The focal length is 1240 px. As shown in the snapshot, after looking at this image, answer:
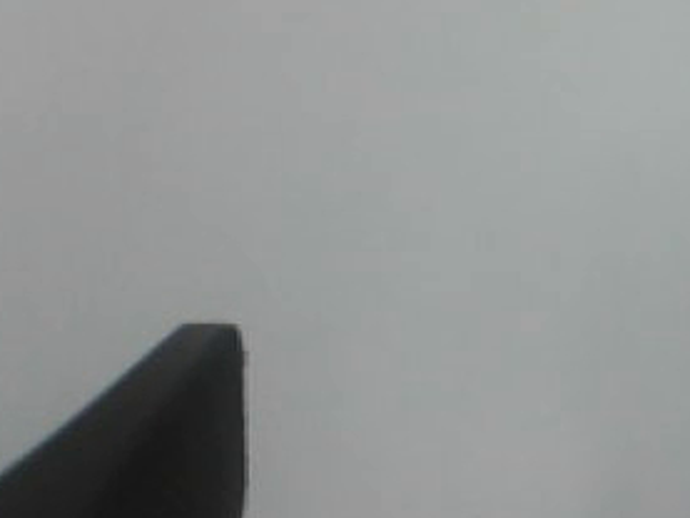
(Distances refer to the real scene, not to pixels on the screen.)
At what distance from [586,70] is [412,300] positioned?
9.5 cm

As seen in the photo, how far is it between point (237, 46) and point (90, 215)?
6.9 cm

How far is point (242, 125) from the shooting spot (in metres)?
0.379

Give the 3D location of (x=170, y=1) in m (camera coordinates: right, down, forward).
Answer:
(-0.055, -0.082, 0.400)

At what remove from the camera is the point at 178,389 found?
0.105m

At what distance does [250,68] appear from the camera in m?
0.388

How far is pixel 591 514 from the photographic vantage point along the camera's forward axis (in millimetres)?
325

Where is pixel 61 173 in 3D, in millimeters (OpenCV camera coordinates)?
(-81, -26, 375)

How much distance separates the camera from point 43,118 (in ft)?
1.254

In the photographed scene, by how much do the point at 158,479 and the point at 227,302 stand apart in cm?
25.8

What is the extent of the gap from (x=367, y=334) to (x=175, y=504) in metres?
0.247

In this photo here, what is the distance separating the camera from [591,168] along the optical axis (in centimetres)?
36.8

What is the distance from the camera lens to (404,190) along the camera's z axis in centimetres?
36.7

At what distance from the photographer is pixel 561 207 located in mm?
363

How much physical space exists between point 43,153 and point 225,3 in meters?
0.072

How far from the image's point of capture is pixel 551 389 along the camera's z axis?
0.340 metres

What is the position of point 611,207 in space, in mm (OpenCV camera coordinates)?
(78, -14, 362)

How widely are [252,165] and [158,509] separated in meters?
0.278
